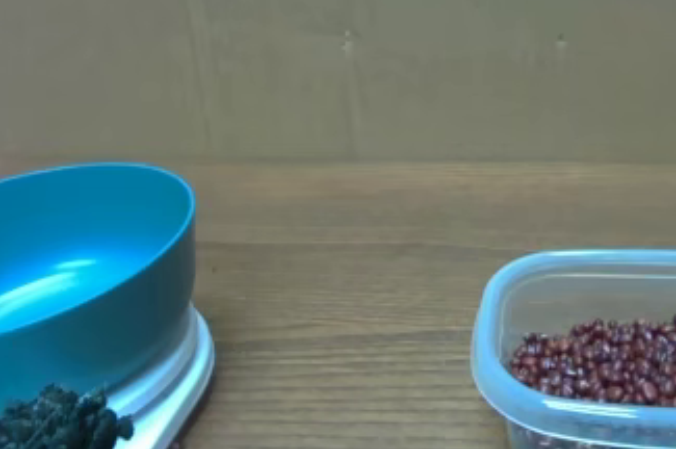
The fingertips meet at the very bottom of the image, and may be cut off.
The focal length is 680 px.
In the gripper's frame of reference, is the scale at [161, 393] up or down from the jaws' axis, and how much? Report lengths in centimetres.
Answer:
You'd move 16.3 cm down.
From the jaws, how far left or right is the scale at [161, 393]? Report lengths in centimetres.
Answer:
It's 13.9 cm to the left.
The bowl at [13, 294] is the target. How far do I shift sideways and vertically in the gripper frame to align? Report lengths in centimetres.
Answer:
It's 24.5 cm to the left and 14.7 cm down.
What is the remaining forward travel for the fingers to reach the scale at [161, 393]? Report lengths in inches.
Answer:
The scale at [161, 393]: 7.3 in.
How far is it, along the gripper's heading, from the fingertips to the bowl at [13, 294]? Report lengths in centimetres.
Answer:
Roughly 24.7 cm ahead of the tips.
